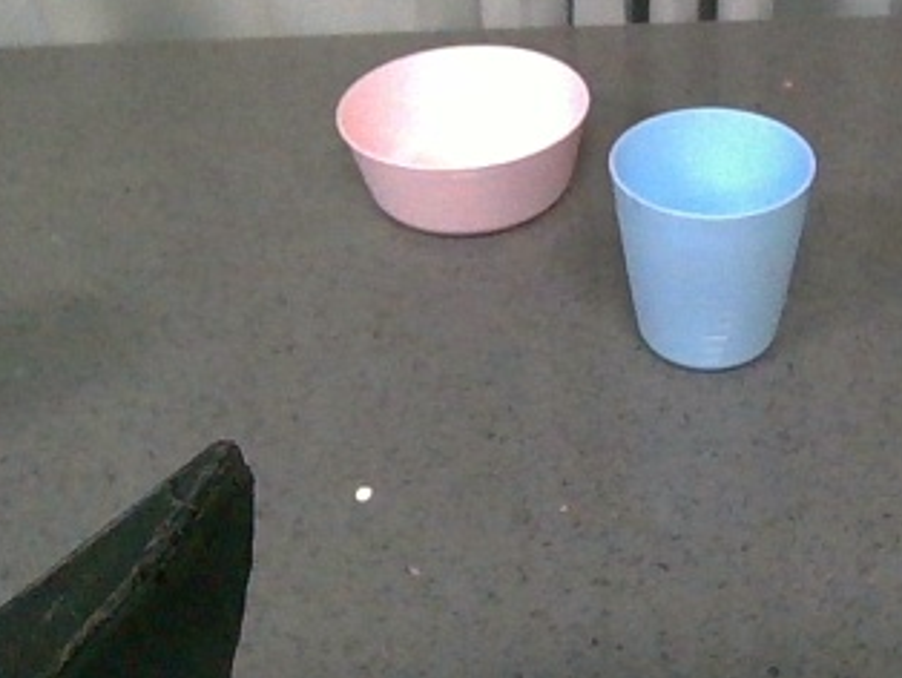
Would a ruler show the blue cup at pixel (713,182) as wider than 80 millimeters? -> No.
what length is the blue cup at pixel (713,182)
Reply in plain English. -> I'd say 102 millimeters.
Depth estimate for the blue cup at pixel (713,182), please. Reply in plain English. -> I'd say 466 millimeters.
